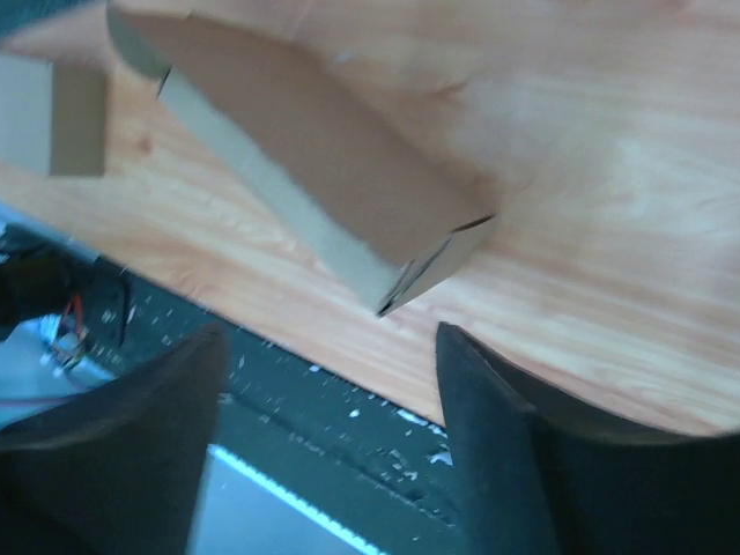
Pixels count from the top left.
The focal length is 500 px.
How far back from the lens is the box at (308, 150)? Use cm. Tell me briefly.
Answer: Approximately 24.3 cm.
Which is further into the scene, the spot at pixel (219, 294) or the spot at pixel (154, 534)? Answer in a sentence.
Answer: The spot at pixel (219, 294) is further.
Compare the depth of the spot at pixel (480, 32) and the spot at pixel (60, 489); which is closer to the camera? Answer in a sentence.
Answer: I'd say the spot at pixel (60, 489).
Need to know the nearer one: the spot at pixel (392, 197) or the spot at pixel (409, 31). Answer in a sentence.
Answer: The spot at pixel (392, 197) is nearer the lens.
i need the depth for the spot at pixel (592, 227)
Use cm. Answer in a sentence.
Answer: Its depth is about 27.1 cm.
